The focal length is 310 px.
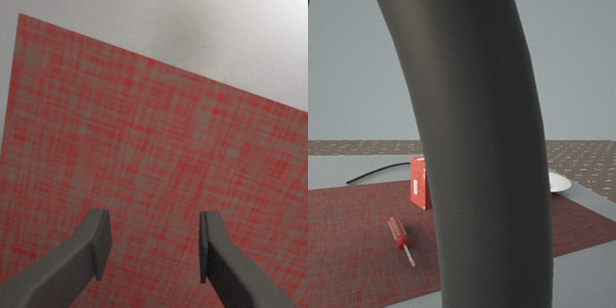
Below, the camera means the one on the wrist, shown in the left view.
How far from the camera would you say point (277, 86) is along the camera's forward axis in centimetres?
15.6

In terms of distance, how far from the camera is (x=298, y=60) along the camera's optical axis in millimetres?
150

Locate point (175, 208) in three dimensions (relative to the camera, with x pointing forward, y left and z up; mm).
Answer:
(187, -13, -33)

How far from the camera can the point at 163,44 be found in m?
0.155

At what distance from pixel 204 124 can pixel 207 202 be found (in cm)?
4.8

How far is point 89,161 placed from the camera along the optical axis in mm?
181

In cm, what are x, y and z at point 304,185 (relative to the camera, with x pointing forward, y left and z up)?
(17.3, -8.6, -1.8)

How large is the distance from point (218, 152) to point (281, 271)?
9.3cm

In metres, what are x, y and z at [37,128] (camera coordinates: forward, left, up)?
(0.177, 0.064, 0.014)

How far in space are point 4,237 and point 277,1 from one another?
20.9 centimetres

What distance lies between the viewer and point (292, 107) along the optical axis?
0.159m

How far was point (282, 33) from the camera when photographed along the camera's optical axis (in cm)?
14.7

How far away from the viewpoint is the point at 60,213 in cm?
19.6

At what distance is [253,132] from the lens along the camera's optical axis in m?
0.165

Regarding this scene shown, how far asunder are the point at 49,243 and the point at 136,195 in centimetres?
6.9

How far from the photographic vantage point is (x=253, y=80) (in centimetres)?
15.6

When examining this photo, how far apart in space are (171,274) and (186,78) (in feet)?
0.420
